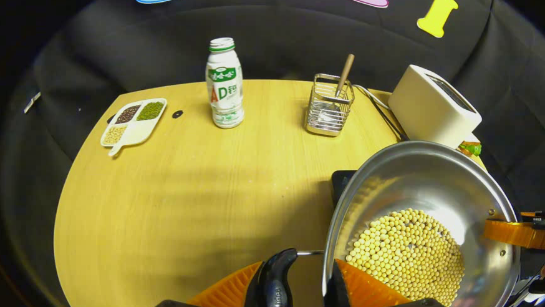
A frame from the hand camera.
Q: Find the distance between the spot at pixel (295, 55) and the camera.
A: approx. 54.2cm
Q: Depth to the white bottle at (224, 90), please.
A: approx. 33.1cm
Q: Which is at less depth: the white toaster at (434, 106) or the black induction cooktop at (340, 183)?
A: the black induction cooktop
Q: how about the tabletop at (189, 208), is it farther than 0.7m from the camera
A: no
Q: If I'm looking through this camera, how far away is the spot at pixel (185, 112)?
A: approx. 44.8cm
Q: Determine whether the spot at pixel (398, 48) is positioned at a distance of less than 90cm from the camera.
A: yes
